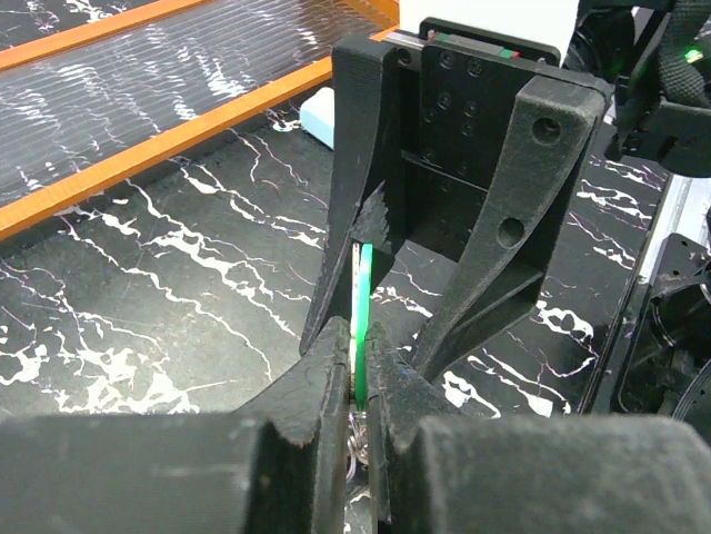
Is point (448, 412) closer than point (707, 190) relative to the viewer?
Yes

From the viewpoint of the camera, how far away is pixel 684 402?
33.8cm

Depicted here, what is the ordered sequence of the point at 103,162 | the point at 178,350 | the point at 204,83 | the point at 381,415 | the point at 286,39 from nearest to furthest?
the point at 381,415 → the point at 178,350 → the point at 103,162 → the point at 204,83 → the point at 286,39

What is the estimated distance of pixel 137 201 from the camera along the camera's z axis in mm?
385

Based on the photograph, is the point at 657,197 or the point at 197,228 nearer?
the point at 197,228

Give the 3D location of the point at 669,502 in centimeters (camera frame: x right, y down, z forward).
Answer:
(2.0, 1.5, 2.9)

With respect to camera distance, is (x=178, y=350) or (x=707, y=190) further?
(x=707, y=190)

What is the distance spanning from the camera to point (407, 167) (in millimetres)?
191

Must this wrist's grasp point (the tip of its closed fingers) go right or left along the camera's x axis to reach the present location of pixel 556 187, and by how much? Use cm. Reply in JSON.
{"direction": "right", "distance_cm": 5.8}

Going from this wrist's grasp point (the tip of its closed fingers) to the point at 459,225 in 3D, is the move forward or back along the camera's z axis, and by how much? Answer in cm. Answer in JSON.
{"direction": "forward", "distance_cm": 5.2}

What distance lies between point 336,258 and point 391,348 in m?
0.072

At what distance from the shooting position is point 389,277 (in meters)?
0.377

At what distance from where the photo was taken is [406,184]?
0.198m

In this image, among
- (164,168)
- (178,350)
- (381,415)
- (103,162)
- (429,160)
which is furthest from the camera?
(164,168)

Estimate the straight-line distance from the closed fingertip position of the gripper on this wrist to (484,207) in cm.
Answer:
5.6

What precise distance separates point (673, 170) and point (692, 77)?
0.049m

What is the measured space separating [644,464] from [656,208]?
52.1cm

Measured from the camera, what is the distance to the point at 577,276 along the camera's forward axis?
403 millimetres

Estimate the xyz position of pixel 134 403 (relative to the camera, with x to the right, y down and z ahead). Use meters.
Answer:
(-0.138, 0.085, 0.301)

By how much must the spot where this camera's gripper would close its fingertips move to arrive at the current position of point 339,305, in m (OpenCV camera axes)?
(-0.007, -0.004, 0.036)

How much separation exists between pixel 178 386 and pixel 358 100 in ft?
0.752

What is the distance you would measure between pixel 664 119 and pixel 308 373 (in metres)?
0.182

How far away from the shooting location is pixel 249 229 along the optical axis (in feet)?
1.262

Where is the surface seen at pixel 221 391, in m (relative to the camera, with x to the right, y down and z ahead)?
(-0.087, 0.080, 0.312)

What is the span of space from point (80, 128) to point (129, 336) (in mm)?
208

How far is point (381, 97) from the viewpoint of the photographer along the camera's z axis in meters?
0.159

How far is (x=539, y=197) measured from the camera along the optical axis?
0.469ft
